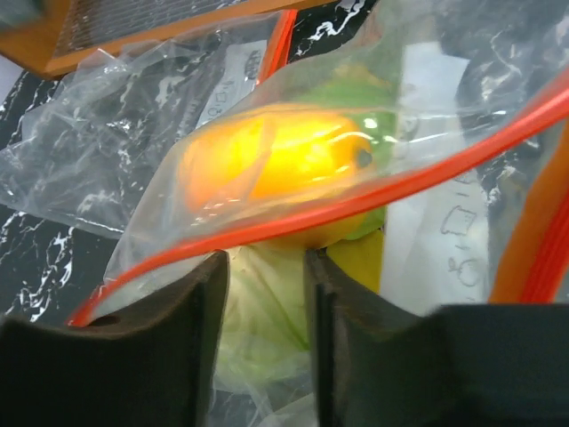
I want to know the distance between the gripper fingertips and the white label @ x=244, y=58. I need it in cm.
I estimate 24.6cm.
